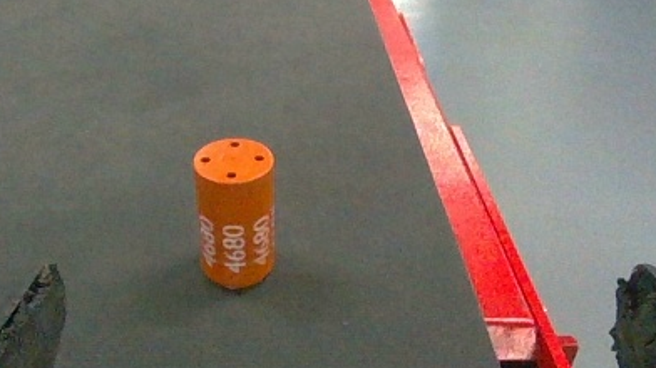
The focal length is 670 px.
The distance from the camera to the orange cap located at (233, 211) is 36.1 centimeters.
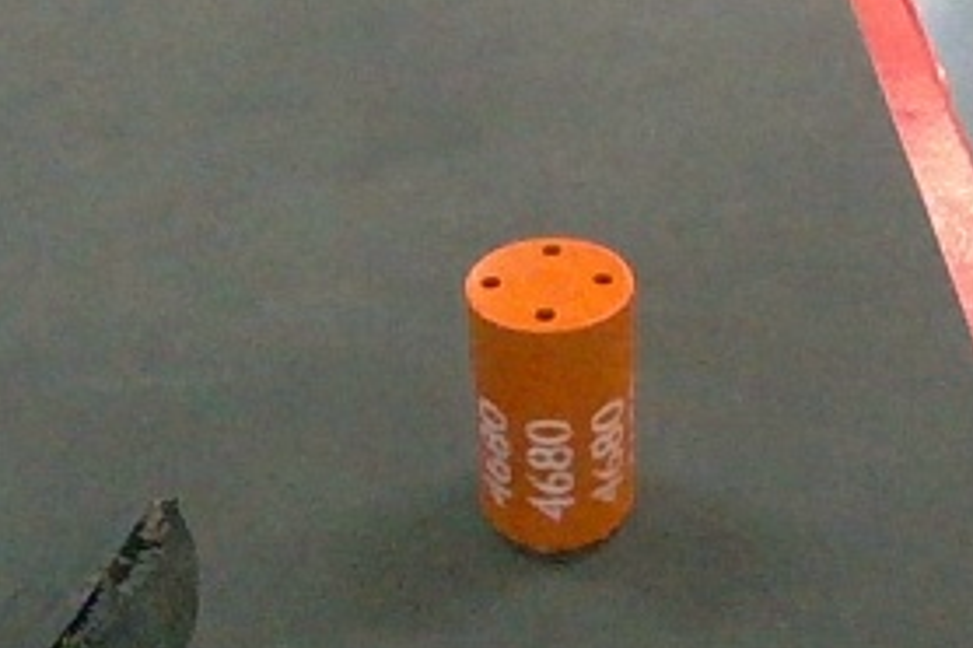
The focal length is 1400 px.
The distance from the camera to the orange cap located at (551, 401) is 36.1 centimeters.
